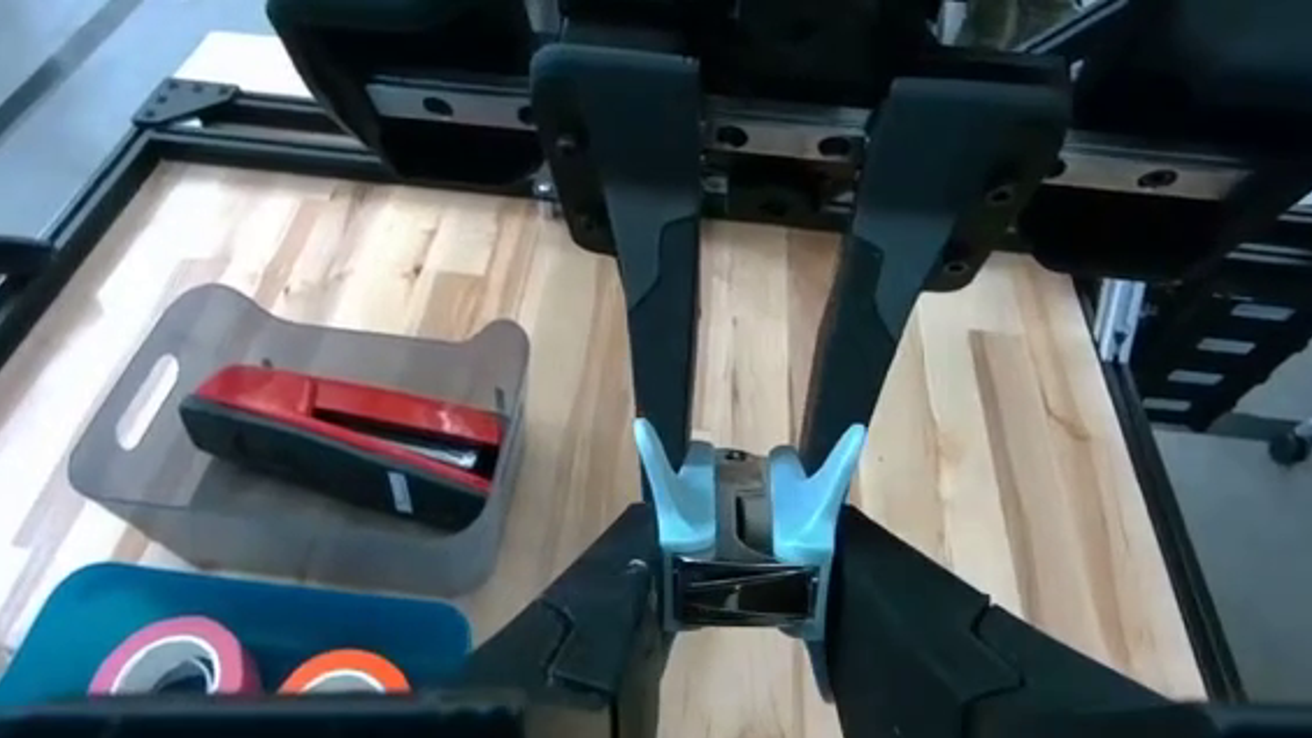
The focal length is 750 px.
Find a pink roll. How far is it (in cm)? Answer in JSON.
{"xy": [182, 648], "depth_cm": 33.2}
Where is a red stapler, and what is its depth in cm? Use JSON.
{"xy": [381, 449], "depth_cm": 40.1}
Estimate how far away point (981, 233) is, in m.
0.142
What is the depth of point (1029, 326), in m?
0.559
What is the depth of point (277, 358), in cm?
46.6
